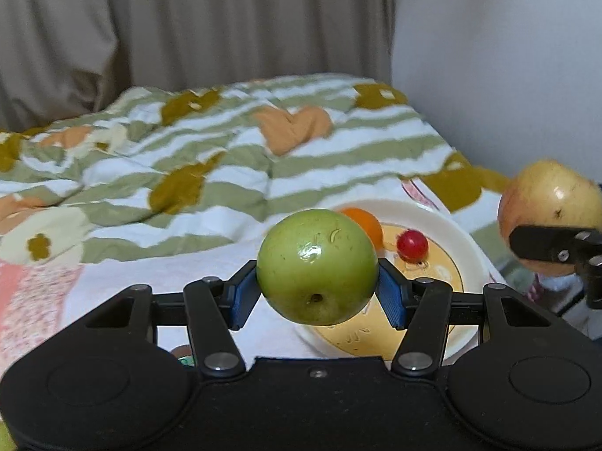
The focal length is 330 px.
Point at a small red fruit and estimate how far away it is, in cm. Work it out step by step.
Position in the image: (412, 245)
Endpoints: (396, 247), (428, 247)
Apparent size = 428 - 396 = 32 px
Physical size ≈ 3.2 cm
Distance = focal length * physical size / apparent size = 330 * 3.2 / 32 = 33.0 cm
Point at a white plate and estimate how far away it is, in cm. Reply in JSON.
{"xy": [459, 233], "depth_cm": 31.9}
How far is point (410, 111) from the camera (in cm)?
94.5
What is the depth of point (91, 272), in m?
0.33
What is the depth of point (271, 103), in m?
1.00
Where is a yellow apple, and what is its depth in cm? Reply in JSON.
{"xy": [550, 212], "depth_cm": 13.9}
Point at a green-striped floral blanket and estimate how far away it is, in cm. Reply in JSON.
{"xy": [213, 158], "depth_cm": 77.5}
